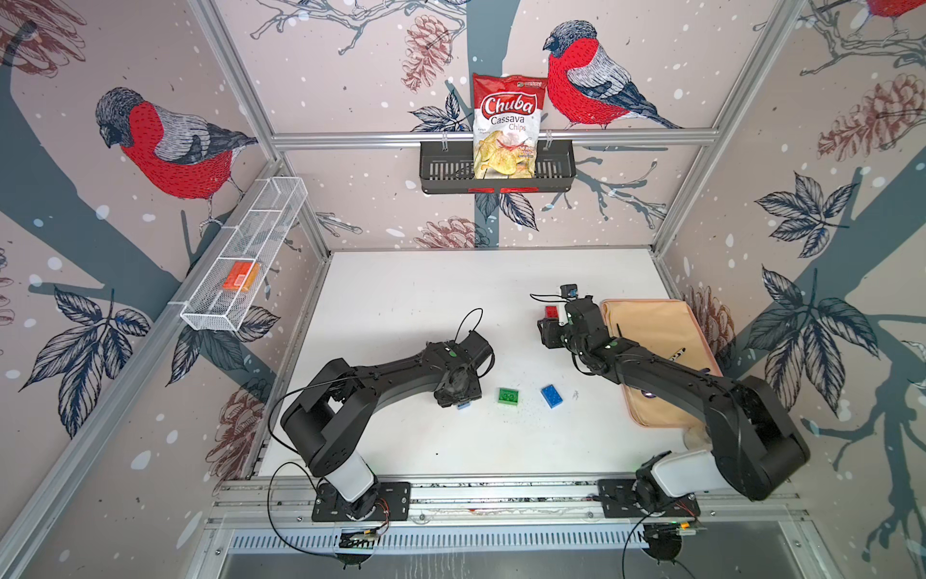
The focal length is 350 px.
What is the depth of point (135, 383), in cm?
54.4
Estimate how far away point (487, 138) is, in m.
0.88
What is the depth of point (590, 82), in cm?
87.9
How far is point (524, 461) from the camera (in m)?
0.81
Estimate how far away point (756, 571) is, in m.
0.67
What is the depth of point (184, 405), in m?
0.68
